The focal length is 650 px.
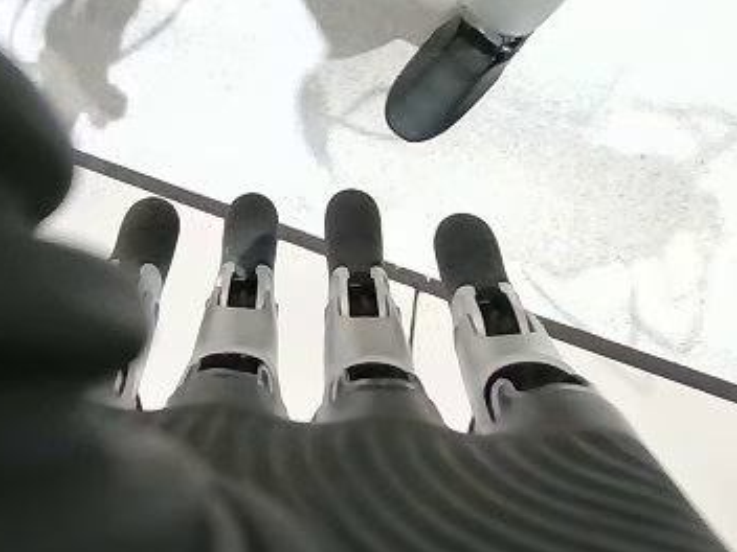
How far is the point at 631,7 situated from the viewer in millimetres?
533

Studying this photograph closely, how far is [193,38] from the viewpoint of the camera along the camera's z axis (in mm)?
568

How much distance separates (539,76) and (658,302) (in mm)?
216

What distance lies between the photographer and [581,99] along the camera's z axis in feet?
1.835

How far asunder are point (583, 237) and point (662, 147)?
93 mm

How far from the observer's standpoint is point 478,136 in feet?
1.883

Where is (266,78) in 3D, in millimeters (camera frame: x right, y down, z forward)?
(-91, -180, 572)

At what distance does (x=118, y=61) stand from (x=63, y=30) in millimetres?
62

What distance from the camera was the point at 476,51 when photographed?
512 millimetres

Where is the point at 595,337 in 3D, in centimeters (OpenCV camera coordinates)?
(19.0, 4.8, 62.5)

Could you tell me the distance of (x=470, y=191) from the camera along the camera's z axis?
58.9 centimetres

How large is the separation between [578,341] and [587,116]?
0.642 ft

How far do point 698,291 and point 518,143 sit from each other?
0.622 ft

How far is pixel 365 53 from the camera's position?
55.9cm

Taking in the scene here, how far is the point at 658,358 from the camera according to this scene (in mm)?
631

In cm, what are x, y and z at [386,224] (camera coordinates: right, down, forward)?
(1.5, -4.7, 60.1)

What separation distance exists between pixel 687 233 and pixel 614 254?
0.056 meters

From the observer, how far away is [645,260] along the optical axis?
60.3 cm
